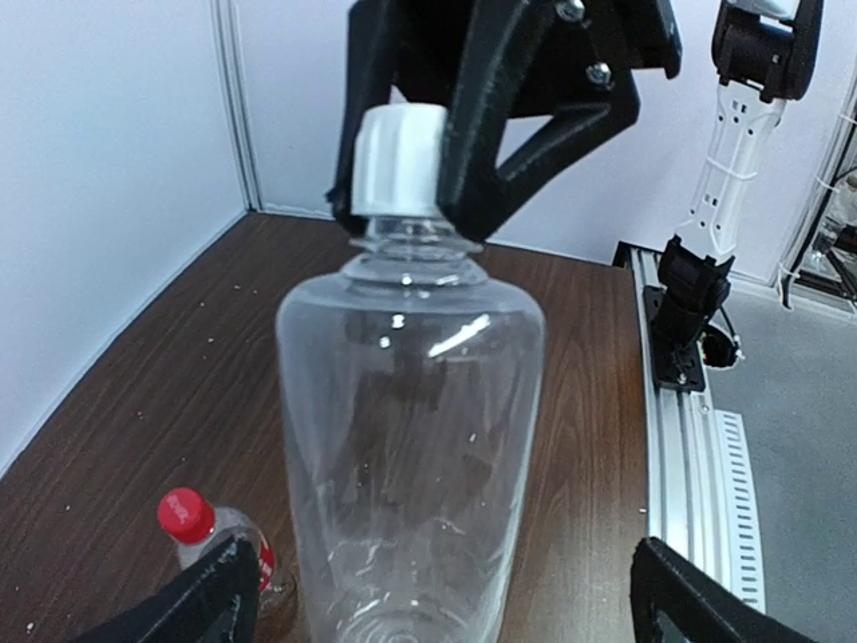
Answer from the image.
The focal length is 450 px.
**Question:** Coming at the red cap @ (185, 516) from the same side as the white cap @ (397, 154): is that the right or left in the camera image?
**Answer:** Right.

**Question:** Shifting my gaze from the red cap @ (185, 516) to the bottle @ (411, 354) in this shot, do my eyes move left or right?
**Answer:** Right.

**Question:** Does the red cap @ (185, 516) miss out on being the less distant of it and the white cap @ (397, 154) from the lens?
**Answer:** Yes.

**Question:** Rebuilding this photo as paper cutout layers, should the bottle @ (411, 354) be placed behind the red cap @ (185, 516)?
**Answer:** No.

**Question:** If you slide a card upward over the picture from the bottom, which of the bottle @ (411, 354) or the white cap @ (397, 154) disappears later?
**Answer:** The white cap.

